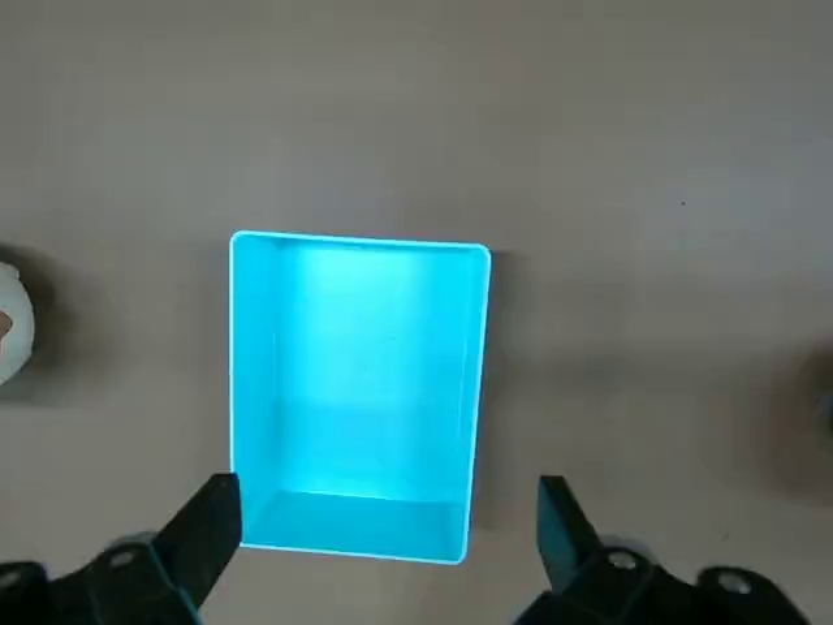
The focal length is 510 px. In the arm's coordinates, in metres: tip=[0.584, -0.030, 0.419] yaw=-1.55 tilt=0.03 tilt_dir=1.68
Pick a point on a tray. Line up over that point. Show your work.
Tray: pixel (359, 389)
Going straight down, the gripper lands at: (427, 317)
Error right in the image ≈ -0.078 m
Error up in the image ≈ -0.084 m
Image right, in the arm's axes = (cos(yaw), sin(yaw)) = (cos(-1.55), sin(-1.55)) = (0.021, -1.000)
Image up, in the arm's axes = (-sin(yaw), cos(yaw)) = (1.000, 0.021)
Move = error right × image right + error up × image up = -0.078 × (0.021, -1.000) + (-0.084) × (1.000, 0.021) = (-0.086, 0.076) m
New position = tip + move = (0.584, -0.030) + (-0.086, 0.076) = (0.498, 0.046) m
Length of the move = √((-0.086)² + 0.076²) = 0.115 m
Already lined up (within 0.02 m)? 0.115 ≥ 0.02, so no
